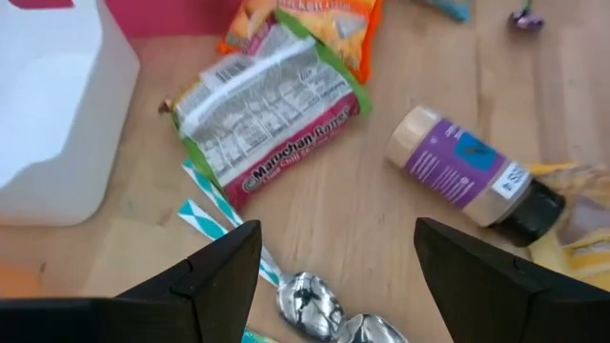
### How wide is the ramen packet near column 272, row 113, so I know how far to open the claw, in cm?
approx. 12.9 centimetres

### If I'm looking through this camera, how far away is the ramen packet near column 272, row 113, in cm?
approx. 22.6 centimetres

